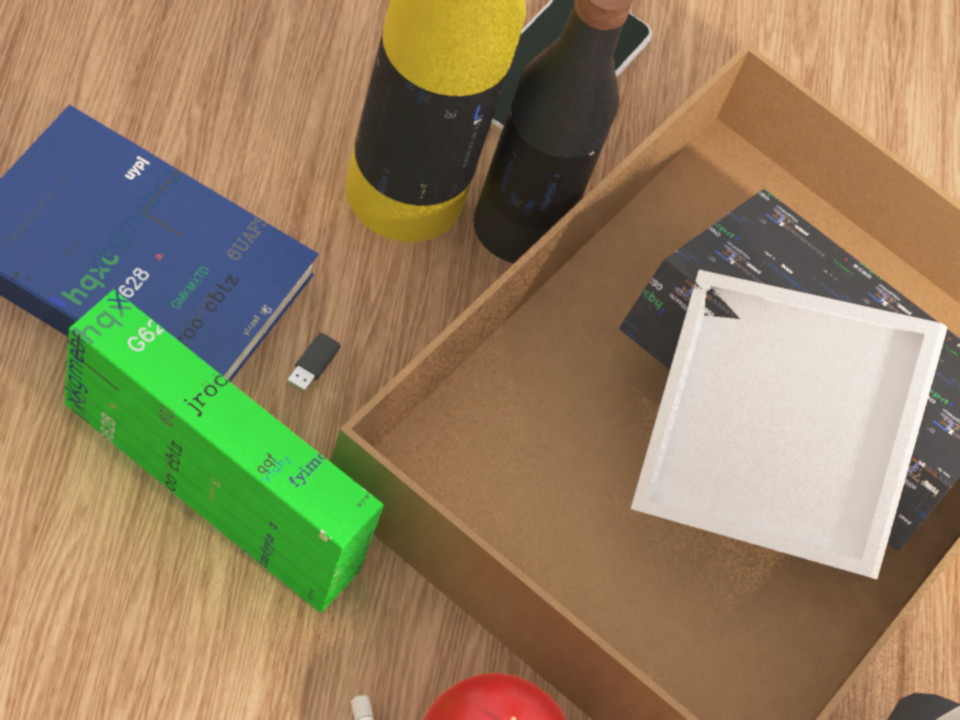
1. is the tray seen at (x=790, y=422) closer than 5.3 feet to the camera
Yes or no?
yes
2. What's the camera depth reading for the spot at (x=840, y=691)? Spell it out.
four feet
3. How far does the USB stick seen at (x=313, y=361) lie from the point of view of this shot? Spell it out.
four feet
